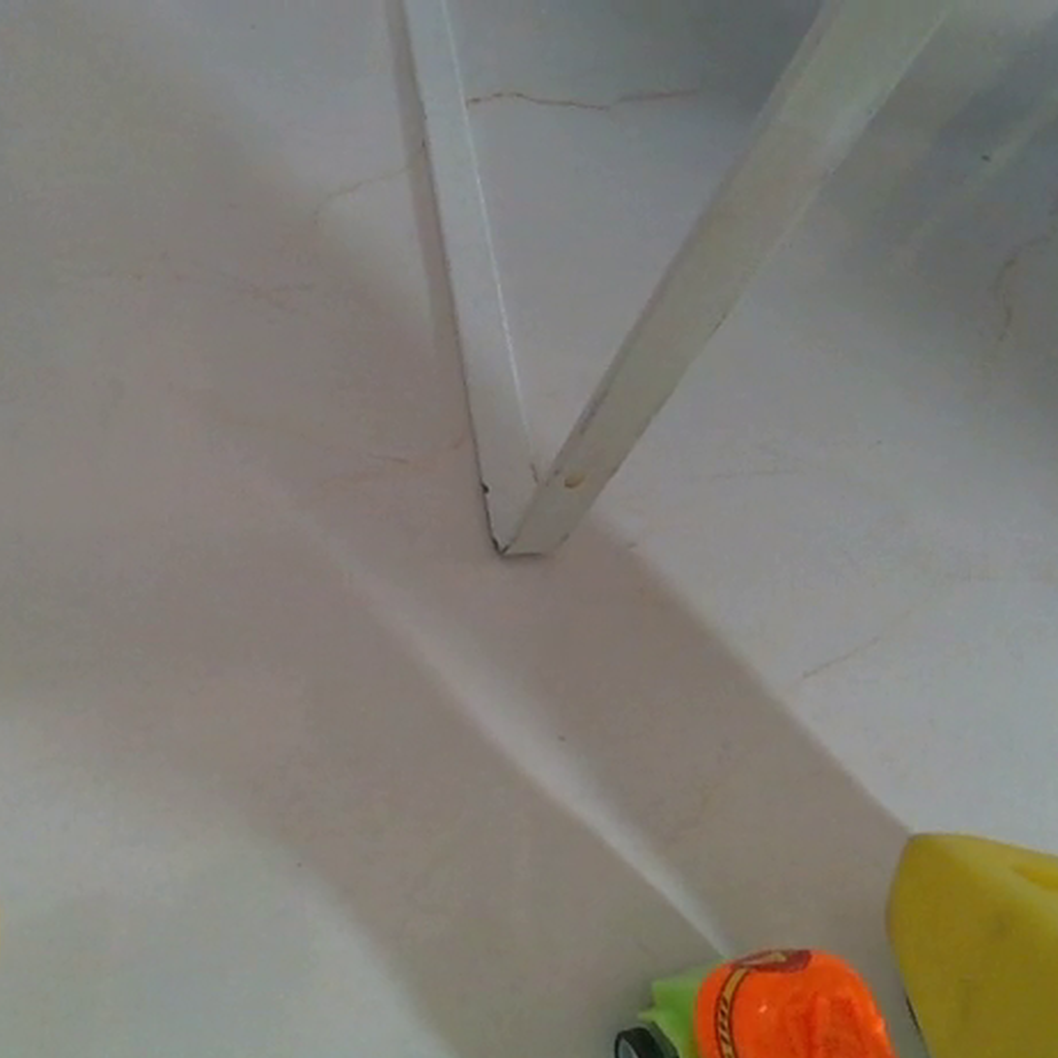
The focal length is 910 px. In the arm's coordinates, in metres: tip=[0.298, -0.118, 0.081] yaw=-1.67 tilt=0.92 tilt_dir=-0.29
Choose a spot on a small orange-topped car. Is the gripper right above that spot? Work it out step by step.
Small orange-topped car: at (781, 1022)
Spot straight below the gripper: (345, 922)
Error right in the image ≈ 0.057 m
Error up in the image ≈ -0.014 m
Image right, in the arm's axes = (cos(yaw), sin(yaw)) = (cos(-1.67), sin(-1.67)) = (-0.099, -0.995)
Image up, in the arm's axes = (-sin(yaw), cos(yaw)) = (0.995, -0.099)
Move = error right × image right + error up × image up = 0.057 × (-0.099, -0.995) + (-0.014) × (0.995, -0.099) = (-0.020, -0.055) m
New position = tip + move = (0.298, -0.118) + (-0.020, -0.055) = (0.278, -0.173) m
Distance to move = √((-0.020)² + (-0.055)²) = 0.059 m
Lined up (within 0.02 m)? 0.059 ≥ 0.02, so no
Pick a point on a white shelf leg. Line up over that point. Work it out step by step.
White shelf leg: at (864, 44)
Spot straight below the gripper: (345, 922)
Error right in the image ≈ 0.028 m
Error up in the image ≈ 0.068 m
Image right, in the arm's axes = (cos(yaw), sin(yaw)) = (cos(-1.67), sin(-1.67)) = (-0.099, -0.995)
Image up, in the arm's axes = (-sin(yaw), cos(yaw)) = (0.995, -0.099)
Move = error right × image right + error up × image up = 0.028 × (-0.099, -0.995) + 0.068 × (0.995, -0.099) = (0.065, -0.035) m
New position = tip + move = (0.298, -0.118) + (0.065, -0.035) = (0.363, -0.153) m
Distance to move = √(0.065² + (-0.035)²) = 0.074 m
Lined up to begin with (within 0.02 m)? 0.074 ≥ 0.02, so no
